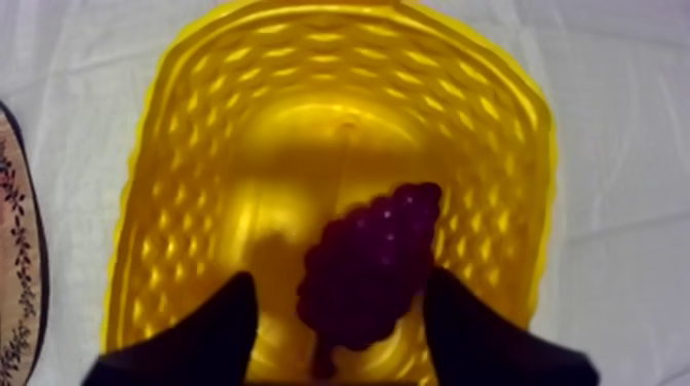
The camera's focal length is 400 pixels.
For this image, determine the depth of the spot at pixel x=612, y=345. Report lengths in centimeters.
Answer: ~25.8 cm
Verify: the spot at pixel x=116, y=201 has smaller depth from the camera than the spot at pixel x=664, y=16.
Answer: Yep
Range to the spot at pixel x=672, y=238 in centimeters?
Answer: ~27.1 cm
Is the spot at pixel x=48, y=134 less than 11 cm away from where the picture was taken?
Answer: Nope
